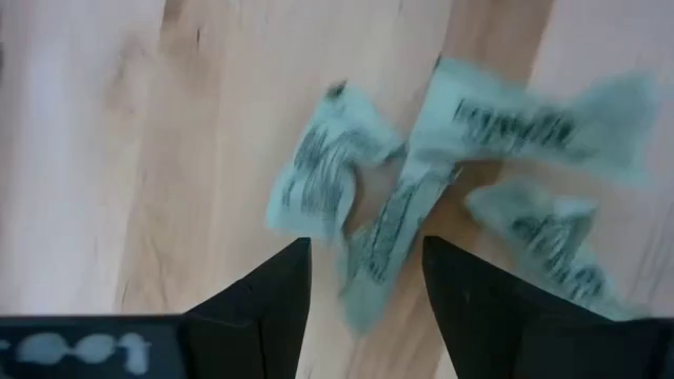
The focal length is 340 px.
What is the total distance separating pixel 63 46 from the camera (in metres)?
0.136

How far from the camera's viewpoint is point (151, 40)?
126 mm

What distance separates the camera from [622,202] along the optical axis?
0.093 m

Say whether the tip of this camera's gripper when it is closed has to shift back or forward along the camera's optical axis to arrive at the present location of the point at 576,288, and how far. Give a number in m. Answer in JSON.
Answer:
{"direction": "back", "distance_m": 0.018}

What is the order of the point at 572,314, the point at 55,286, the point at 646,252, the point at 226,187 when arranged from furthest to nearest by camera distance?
the point at 55,286 > the point at 226,187 > the point at 646,252 > the point at 572,314

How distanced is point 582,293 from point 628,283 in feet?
0.050

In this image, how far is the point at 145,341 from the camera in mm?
34

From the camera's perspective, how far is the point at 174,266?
131 millimetres

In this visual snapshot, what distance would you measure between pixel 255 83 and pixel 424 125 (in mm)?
59

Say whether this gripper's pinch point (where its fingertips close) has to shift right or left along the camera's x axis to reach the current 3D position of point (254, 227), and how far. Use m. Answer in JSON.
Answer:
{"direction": "left", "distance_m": 0.040}

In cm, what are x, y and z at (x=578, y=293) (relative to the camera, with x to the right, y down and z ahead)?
(6.5, 2.7, 9.2)

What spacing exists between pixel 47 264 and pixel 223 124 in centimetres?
10.6

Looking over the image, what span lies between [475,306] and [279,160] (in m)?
0.075

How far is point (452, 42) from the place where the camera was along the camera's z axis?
101 millimetres

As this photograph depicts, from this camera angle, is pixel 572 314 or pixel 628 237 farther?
pixel 628 237

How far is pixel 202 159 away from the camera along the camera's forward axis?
0.409ft

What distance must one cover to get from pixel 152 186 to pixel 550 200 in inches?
5.37

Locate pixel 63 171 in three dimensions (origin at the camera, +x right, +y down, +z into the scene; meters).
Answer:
(-0.115, -0.009, 0.141)

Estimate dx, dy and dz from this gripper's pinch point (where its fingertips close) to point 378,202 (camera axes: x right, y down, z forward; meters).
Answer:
(0.002, -0.016, 0.000)

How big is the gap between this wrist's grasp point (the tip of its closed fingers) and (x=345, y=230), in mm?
11

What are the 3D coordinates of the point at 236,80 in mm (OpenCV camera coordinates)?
(-36, -39, 119)

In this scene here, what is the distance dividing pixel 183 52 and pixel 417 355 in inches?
5.24

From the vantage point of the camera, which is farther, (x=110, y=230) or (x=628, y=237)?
(x=110, y=230)

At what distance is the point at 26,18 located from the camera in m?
0.139

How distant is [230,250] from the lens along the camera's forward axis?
12.5 cm

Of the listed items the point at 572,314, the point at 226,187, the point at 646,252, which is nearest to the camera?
the point at 572,314
